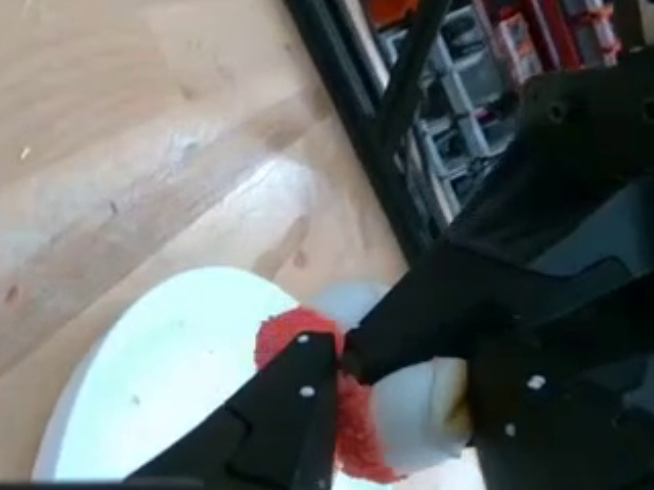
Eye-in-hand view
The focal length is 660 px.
how far away is the spot at pixel (434,190) from the camera in this shot
Use meters. Return JSON. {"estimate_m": 0.532}
What's the distance from my viewpoint to the spot at pixel (95,368)? Use meters. Return JSON. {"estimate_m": 0.201}
closer one? the spot at pixel (403,225) / the spot at pixel (540,99)
Return JSON. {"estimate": "spot at pixel (540,99)"}
If you measured straight from the spot at pixel (95,368) to the spot at pixel (434,190) with a ruler, what would you get? Use meters. Return JSON. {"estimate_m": 0.376}
Is the spot at pixel (565,78) nearer the camera than the spot at pixel (217,472) is? Return JSON. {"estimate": false}
Please tell me the depth of the spot at pixel (522,460) as seen from the camera. Use meters. Return JSON. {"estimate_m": 0.080}
The spot at pixel (522,460) to the spot at pixel (540,99), how far? Use meters. Return JSON. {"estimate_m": 0.072}
Measure the straight-line distance from the spot at pixel (565,78) to the spot at pixel (403,225). Use meters. Return JSON. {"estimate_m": 0.380}
